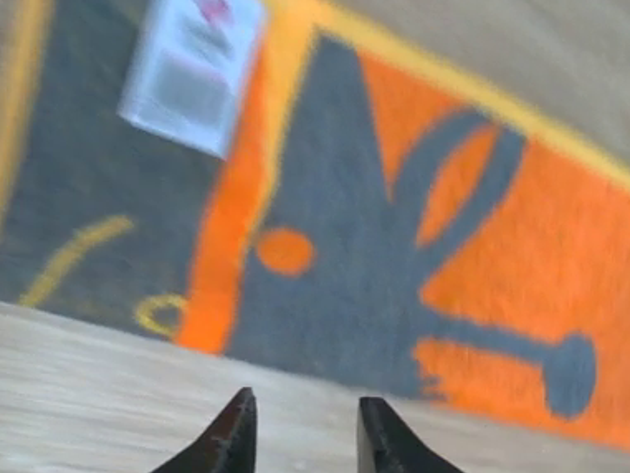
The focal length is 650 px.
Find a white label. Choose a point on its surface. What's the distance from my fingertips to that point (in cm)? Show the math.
Where the fingertips would meet: pixel (311, 404), depth ≈ 14.9 cm
White label: pixel (192, 57), depth ≈ 19.5 cm
Ahead = object depth - fingertip depth = 19.5 - 14.9 = 4.6 cm
Right of the fingertips ≈ -3.7 cm
Down from the fingertips ≈ -9.9 cm
Distance = √(ahead² + right² + down²) = √(4.6² + (-3.7)² + (-9.9)²) = 11.5 cm
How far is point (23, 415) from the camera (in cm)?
22.4
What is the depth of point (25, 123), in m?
0.190
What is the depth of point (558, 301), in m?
0.288
